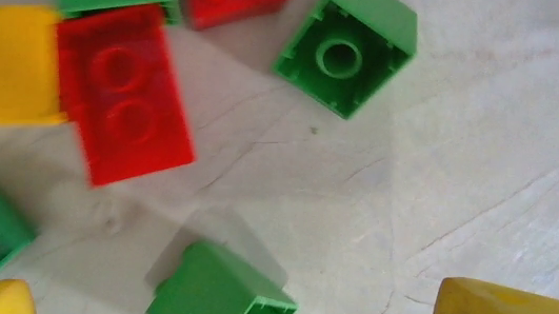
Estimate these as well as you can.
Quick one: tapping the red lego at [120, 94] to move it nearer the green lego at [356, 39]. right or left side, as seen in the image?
left
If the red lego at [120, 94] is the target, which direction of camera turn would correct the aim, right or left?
left
